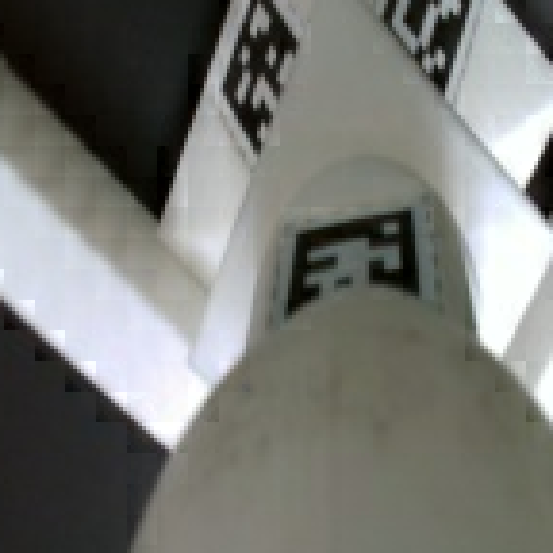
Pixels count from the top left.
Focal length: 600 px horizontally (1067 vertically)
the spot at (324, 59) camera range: 14 cm
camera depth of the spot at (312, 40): 14 cm
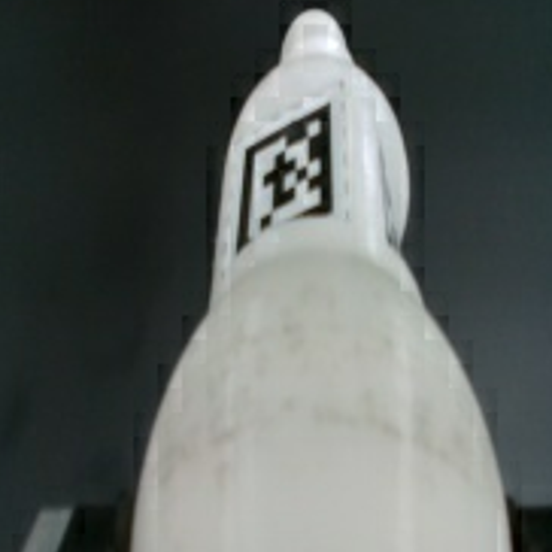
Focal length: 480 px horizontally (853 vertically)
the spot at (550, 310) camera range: 25 cm
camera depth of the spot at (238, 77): 24 cm
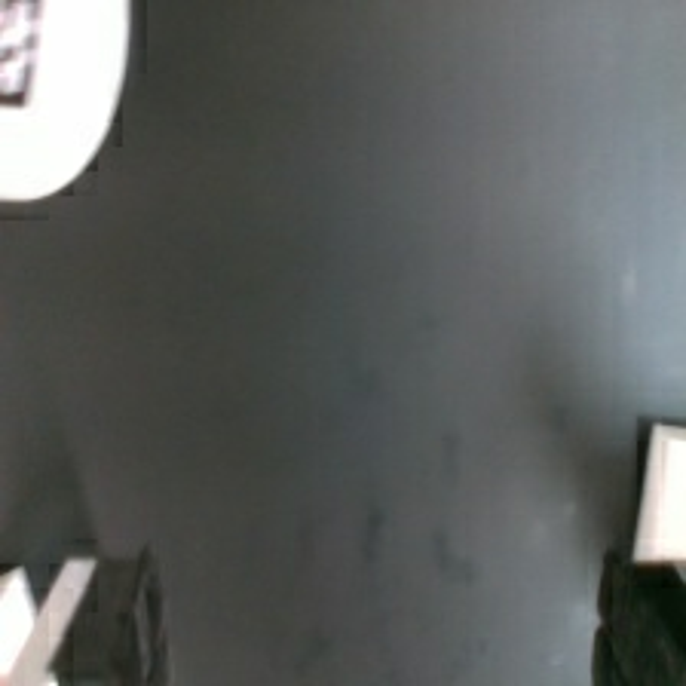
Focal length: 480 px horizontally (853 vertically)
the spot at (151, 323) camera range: 19 cm
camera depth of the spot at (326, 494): 21 cm
